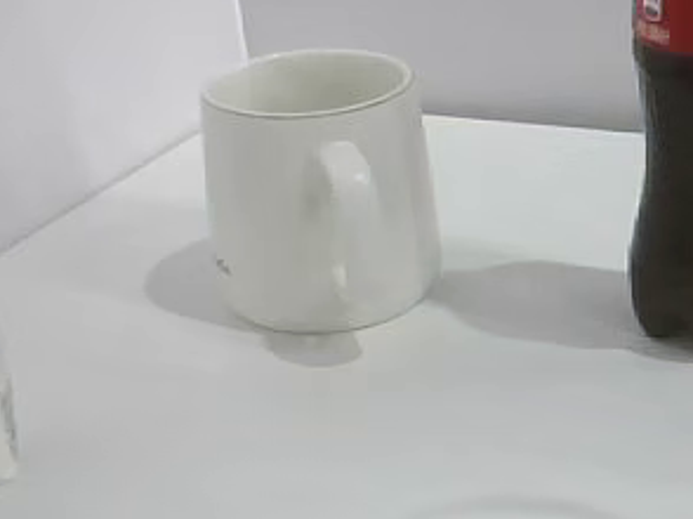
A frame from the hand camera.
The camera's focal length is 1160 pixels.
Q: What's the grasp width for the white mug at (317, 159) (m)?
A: 0.085 metres
